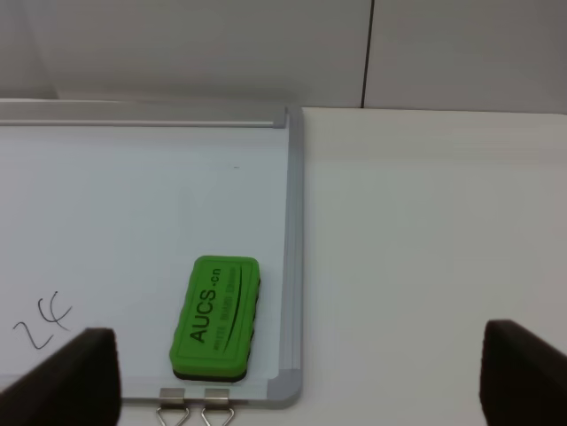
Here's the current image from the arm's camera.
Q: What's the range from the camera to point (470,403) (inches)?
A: 15.3 inches
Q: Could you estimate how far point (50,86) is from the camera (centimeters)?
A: 65.4 centimeters
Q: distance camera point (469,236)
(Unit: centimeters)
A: 49.6 centimeters
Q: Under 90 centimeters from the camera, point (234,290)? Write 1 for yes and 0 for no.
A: 1
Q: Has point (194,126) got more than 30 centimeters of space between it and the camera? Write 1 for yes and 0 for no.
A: 1
